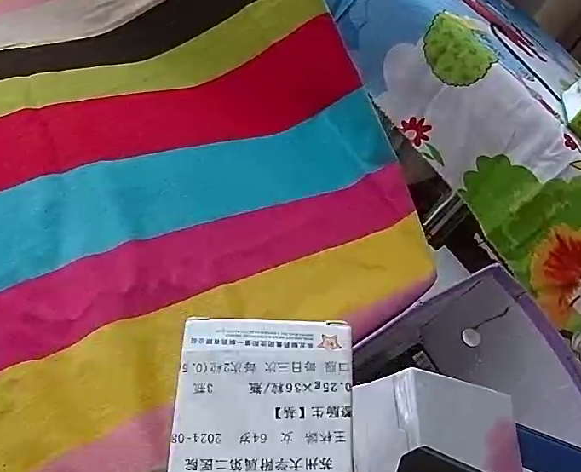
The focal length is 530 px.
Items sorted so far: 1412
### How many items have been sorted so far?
So far, 1412 items have been sorted.

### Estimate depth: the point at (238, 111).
0.398 m from the camera.

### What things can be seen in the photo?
Striped cloth, floral fabric, white boxes, purple-edged container

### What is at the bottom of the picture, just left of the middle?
It is a white medicine box with a printed Chinese label that is upside down.

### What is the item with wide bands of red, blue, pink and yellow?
A striped cloth

